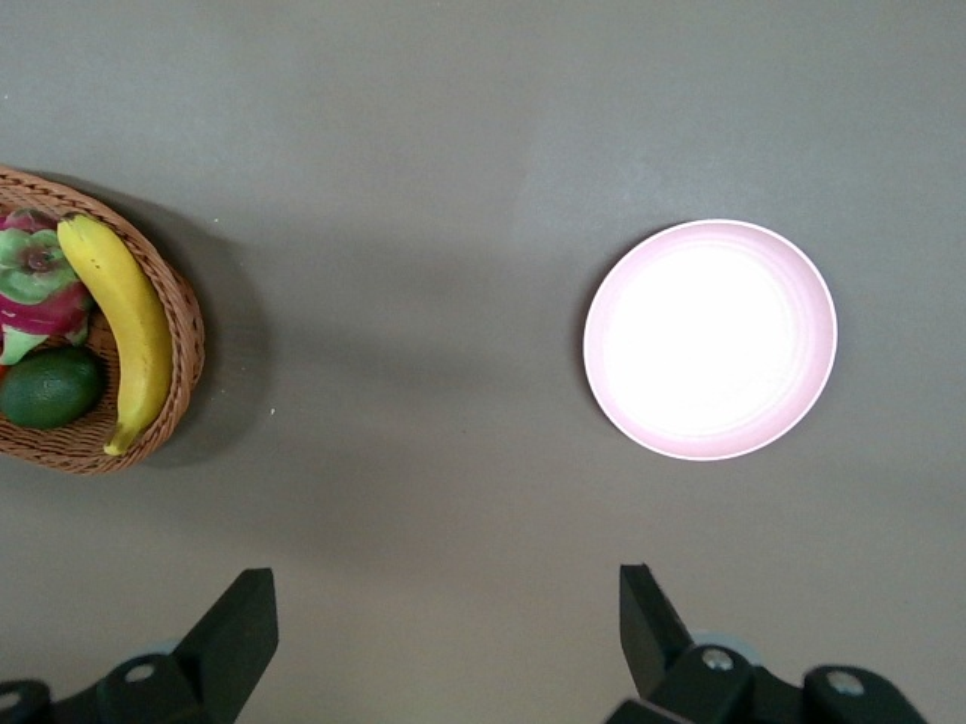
Nudging the pale pink round plastic plate located at (713, 332) so it sits nearer the image's vertical centre line means moving it which way, right or left?
=> Left
Would nudging the camera rightward bring the banana closer to the middle of the view?
=> No
